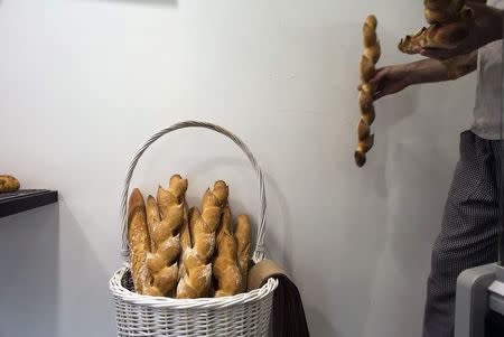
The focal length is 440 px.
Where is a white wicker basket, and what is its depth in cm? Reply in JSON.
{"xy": [195, 309], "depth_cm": 117.0}
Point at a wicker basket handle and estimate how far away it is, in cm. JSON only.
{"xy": [216, 129], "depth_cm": 143.4}
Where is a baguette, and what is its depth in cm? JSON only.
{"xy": [166, 236], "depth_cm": 132.8}
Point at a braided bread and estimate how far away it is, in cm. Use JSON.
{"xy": [367, 90], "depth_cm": 146.1}
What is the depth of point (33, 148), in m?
1.54
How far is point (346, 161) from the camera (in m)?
1.68
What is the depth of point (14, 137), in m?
1.54
